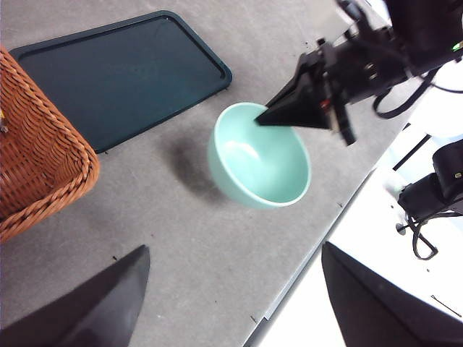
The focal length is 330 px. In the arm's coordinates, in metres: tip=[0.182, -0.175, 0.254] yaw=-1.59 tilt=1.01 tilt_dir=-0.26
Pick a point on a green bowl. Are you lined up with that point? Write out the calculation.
Green bowl: at (259, 164)
Going straight down, the gripper lands at: (151, 344)
Gap right in the image ≈ 0.101 m
Gap up in the image ≈ 0.204 m
Image right, in the arm's axes = (cos(yaw), sin(yaw)) = (cos(-1.59), sin(-1.59)) = (-0.019, -1.000)
Image up, in the arm's axes = (-sin(yaw), cos(yaw)) = (1.000, -0.019)
Move = gap right * image right + gap up * image up = 0.101 * (-0.019, -1.000) + 0.204 * (1.000, -0.019) = (0.202, -0.105) m
Target = tip + move = (0.182, -0.175) + (0.202, -0.105) = (0.384, -0.280) m
Distance to move = sqrt(0.202^2 + (-0.105)^2) = 0.228 m
Lined up (within 0.02 m)? 0.228 >= 0.02, so no
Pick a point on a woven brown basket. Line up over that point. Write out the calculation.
Woven brown basket: at (48, 164)
Going straight down, the gripper lands at: (151, 344)
Gap right in the image ≈ -0.126 m
Gap up in the image ≈ 0.149 m
Image right, in the arm's axes = (cos(yaw), sin(yaw)) = (cos(-1.59), sin(-1.59)) = (-0.019, -1.000)
Image up, in the arm's axes = (-sin(yaw), cos(yaw)) = (1.000, -0.019)
Move = gap right * image right + gap up * image up = -0.126 * (-0.019, -1.000) + 0.149 * (1.000, -0.019) = (0.151, 0.123) m
Target = tip + move = (0.182, -0.175) + (0.151, 0.123) = (0.333, -0.052) m
Distance to move = sqrt(0.151^2 + 0.123^2) = 0.195 m
Lined up before moving (within 0.02 m)? 0.195 >= 0.02, so no
